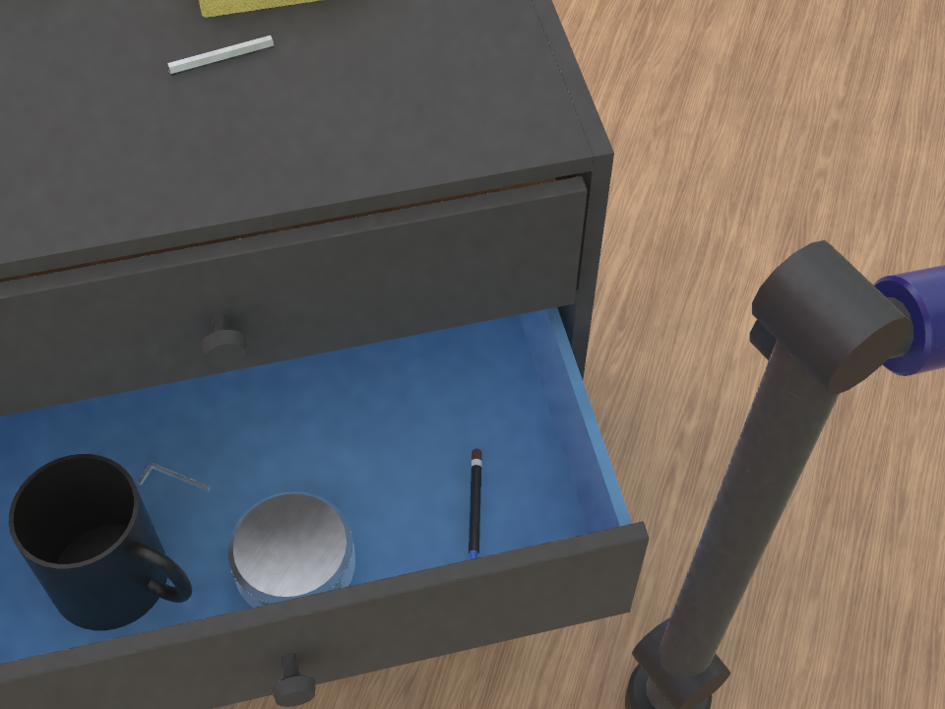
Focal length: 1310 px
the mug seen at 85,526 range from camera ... 923 millimeters.
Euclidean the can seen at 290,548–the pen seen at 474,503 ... 137 millimeters.
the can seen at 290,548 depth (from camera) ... 888 millimeters.
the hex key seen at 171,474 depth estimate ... 956 millimeters.
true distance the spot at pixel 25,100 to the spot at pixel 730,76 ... 997 millimeters.
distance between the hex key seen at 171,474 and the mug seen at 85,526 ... 71 millimeters.
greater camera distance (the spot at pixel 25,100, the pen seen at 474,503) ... The pen seen at 474,503.
